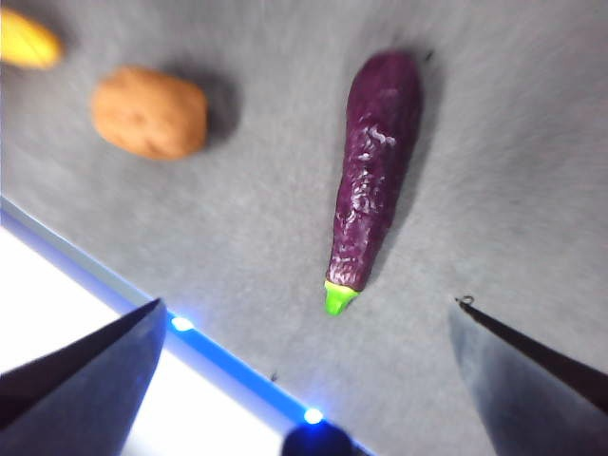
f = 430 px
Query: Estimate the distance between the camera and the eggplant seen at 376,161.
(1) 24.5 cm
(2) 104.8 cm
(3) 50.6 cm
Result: 1
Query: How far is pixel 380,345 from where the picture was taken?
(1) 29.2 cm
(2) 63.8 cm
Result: 1
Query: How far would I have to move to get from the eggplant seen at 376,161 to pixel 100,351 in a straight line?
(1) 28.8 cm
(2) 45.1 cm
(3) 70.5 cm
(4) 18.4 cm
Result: 4
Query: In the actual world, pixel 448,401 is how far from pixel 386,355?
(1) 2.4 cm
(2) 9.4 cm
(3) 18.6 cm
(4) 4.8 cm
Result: 4
